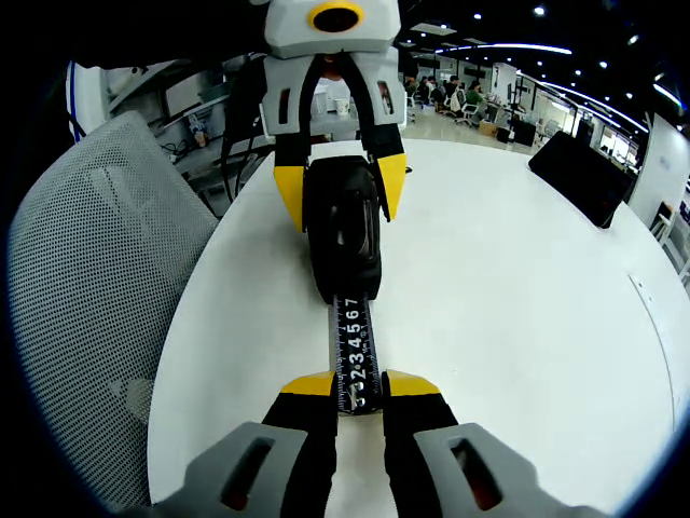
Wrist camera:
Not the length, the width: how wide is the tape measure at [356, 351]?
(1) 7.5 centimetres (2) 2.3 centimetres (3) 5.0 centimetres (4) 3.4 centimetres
2

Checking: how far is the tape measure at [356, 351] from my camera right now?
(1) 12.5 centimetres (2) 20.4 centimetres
1

